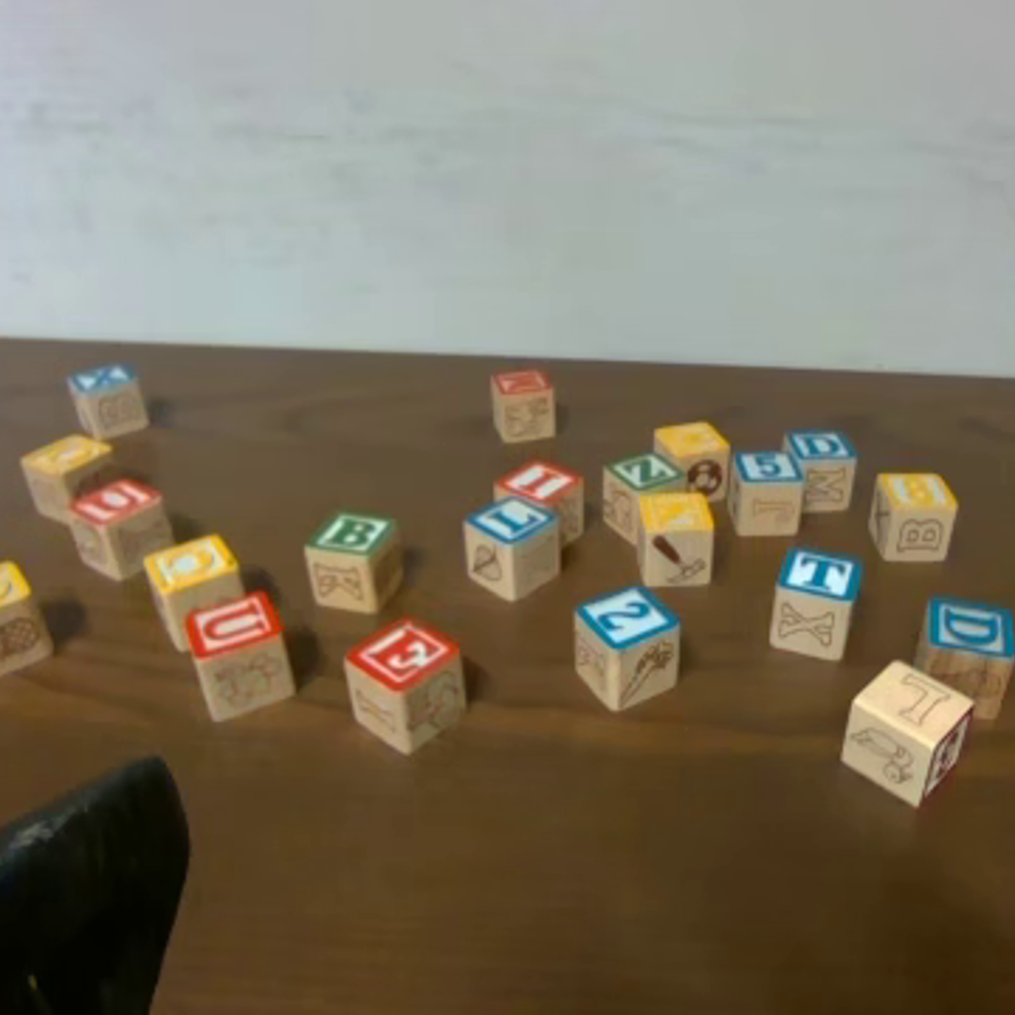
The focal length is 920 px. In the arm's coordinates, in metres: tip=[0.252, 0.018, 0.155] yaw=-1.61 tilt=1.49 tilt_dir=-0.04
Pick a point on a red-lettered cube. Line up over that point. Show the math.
Red-lettered cube: pixel (404, 666)
Spot straight below the gripper: below the image
Gap right in the image ≈ -0.079 m
Gap up in the image ≈ 0.180 m
Image right, in the arm's axes = (cos(yaw), sin(yaw)) = (cos(-1.61), sin(-1.61)) = (-0.039, -0.999)
Image up, in the arm's axes = (-sin(yaw), cos(yaw)) = (0.999, -0.039)
Move = gap right * image right + gap up * image up = -0.079 * (-0.039, -0.999) + 0.180 * (0.999, -0.039) = (0.183, 0.072) m
Target = tip + move = (0.252, 0.018) + (0.183, 0.072) = (0.435, 0.090) m
Distance to move = sqrt(0.183^2 + 0.072^2) = 0.197 m
Lined up before the move (within 0.02 m)? 0.197 >= 0.02, so no
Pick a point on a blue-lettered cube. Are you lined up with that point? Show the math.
Blue-lettered cube: pixel (624, 638)
Spot straight below the gripper: below the image
Gap right in the image ≈ -0.004 m
Gap up in the image ≈ 0.197 m
Image right, in the arm's axes = (cos(yaw), sin(yaw)) = (cos(-1.61), sin(-1.61)) = (-0.039, -0.999)
Image up, in the arm's axes = (-sin(yaw), cos(yaw)) = (0.999, -0.039)
Move = gap right * image right + gap up * image up = -0.004 * (-0.039, -0.999) + 0.197 * (0.999, -0.039) = (0.197, -0.004) m
Target = tip + move = (0.252, 0.018) + (0.197, -0.004) = (0.449, 0.014) m
Distance to move = sqrt(0.197^2 + (-0.004)^2) = 0.197 m
Lined up (within 0.02 m)? 0.197 >= 0.02, so no
